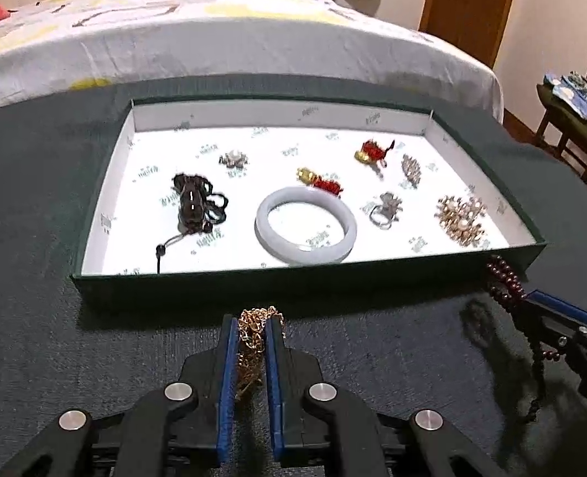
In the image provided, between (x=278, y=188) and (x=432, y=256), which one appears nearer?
(x=432, y=256)

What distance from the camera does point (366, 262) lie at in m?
0.173

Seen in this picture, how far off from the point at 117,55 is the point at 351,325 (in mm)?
519

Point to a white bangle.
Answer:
(306, 231)

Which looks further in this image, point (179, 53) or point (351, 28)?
point (351, 28)

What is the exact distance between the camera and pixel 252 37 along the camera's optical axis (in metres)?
0.475

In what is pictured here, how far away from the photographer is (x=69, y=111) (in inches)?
13.89

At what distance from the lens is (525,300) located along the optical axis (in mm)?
163

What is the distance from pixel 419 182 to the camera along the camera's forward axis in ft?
0.992

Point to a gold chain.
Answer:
(252, 345)

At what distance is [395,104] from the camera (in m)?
0.347

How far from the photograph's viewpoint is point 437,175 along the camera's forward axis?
31.9 cm

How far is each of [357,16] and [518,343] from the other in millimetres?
804

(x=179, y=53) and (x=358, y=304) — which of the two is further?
(x=179, y=53)

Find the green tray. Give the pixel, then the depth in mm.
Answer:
[307,286], 179 mm

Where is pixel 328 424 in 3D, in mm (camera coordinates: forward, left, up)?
(68, -9, -41)

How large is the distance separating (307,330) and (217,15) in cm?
51.4

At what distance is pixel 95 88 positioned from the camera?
1.376 feet

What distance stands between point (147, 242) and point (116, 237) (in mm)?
23

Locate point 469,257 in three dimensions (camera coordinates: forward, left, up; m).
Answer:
(0.196, -0.113, -0.011)
